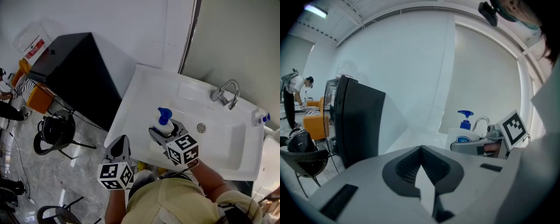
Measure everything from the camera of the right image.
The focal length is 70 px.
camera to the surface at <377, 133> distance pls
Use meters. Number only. 0.573
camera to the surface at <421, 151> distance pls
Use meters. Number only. 0.096
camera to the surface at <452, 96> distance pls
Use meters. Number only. 0.654
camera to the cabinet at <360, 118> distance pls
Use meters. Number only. 0.361
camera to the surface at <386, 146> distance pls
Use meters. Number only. 0.604
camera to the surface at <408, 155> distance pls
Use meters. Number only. 0.072
